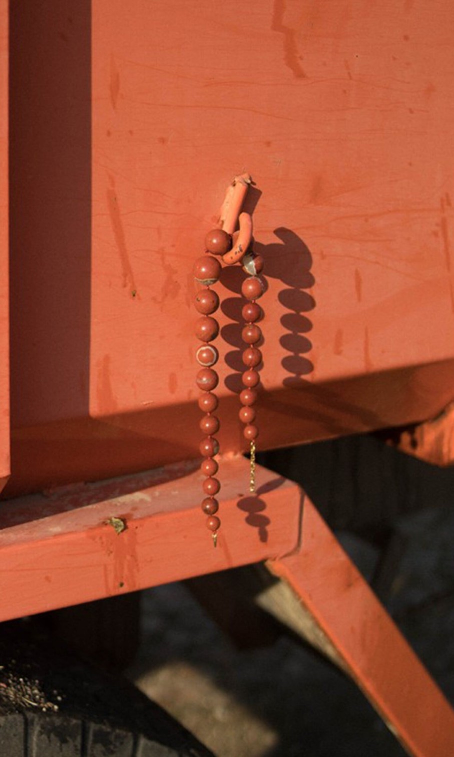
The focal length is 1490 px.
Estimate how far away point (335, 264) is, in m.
1.080
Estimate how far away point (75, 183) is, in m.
0.951
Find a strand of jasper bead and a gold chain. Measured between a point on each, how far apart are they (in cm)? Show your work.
Strand of jasper bead: at (207, 370), depth ≈ 102.1 cm
Gold chain: at (252, 467), depth ≈ 108.3 cm
Offset across the image ≈ 7.7 cm
Depth offset = 108.3 - 102.1 = 6.2 cm
Total distance = sqrt(offset across the image^2 + depth offset^2) = sqrt(7.7^2 + 6.2^2) = 9.9 cm
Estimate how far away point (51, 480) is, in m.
1.043
